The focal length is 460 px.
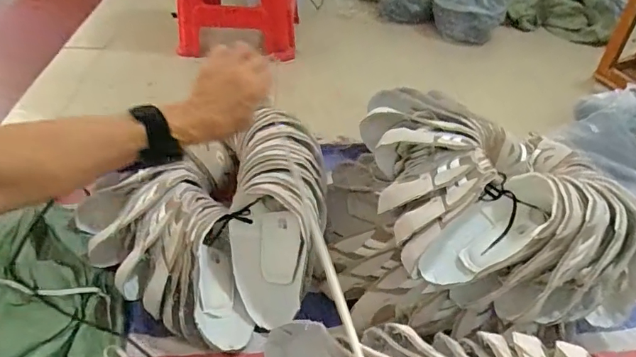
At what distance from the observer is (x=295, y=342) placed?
2.033 feet

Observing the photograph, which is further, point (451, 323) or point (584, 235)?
point (451, 323)

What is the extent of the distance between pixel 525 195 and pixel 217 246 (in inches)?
21.54

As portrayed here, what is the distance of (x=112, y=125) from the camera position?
40.9 centimetres

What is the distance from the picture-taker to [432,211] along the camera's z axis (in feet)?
2.27

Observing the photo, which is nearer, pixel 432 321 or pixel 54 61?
pixel 432 321

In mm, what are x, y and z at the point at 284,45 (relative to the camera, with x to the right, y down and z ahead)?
(-117, -473, 1627)

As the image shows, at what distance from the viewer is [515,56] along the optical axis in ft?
5.25

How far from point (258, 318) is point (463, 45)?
50.31 inches

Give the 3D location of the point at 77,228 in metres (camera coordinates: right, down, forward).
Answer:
(-0.449, 0.093, 0.875)

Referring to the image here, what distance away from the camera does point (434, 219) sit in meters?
0.67

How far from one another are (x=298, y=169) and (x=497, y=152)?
380mm

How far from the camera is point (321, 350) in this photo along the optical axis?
59.9 centimetres

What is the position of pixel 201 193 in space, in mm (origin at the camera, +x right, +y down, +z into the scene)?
(-217, 28, 868)

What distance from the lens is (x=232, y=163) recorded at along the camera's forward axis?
38.57 inches

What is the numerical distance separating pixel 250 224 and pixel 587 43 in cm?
133.9

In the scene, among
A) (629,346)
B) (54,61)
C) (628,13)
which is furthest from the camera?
(54,61)

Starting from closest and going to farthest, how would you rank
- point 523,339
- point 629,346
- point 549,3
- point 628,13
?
point 523,339, point 629,346, point 628,13, point 549,3

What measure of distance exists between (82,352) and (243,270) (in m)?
0.27

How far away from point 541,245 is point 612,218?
12.7 centimetres

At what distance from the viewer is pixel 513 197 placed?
75.5cm

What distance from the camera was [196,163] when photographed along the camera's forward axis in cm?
92.7

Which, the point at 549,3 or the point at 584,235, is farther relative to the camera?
the point at 549,3
